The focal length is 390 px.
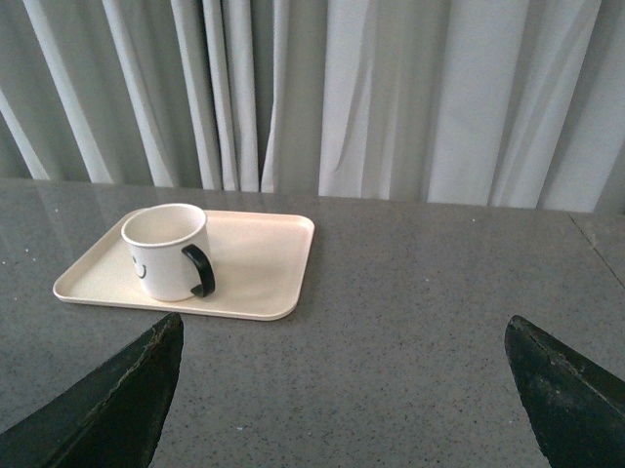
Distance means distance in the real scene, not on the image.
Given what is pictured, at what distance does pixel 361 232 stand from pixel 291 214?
0.11 m

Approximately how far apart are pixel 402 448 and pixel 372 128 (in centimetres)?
44.4

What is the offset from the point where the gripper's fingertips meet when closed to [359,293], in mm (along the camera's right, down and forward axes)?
(49, 44, 369)

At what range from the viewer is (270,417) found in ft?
1.09

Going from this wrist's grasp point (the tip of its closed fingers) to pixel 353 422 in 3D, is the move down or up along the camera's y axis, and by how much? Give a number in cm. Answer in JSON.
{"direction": "down", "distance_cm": 13.4}

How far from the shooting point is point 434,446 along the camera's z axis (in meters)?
0.31

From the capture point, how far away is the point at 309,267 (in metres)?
0.52

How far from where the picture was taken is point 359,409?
33.9 cm

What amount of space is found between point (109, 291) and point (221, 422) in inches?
9.68

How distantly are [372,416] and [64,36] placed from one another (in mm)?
712

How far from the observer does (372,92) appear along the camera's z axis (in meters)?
0.56

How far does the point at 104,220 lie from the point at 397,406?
1.750 feet

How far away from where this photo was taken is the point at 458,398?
34.7 centimetres

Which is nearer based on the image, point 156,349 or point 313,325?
point 156,349

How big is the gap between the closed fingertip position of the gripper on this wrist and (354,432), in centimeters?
26.2

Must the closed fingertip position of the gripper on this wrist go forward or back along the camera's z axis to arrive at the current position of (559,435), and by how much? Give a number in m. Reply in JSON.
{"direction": "back", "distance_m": 0.020}

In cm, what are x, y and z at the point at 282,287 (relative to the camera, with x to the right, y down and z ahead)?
(-3.7, 6.0, 48.2)

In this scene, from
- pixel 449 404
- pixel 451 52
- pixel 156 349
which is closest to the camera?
pixel 156 349

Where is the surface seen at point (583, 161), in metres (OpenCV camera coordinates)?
(0.408, -0.117, 0.580)

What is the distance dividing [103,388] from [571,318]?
49.2 cm

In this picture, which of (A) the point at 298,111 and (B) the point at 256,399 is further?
(A) the point at 298,111

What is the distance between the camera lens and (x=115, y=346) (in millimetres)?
403

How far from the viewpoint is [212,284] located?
436 millimetres

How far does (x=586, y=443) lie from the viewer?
0.07 metres

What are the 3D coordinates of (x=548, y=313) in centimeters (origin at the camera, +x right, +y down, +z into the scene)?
(26.7, 8.5, 43.7)

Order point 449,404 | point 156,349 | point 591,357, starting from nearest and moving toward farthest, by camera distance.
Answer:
point 156,349 → point 449,404 → point 591,357

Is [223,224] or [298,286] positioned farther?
[223,224]
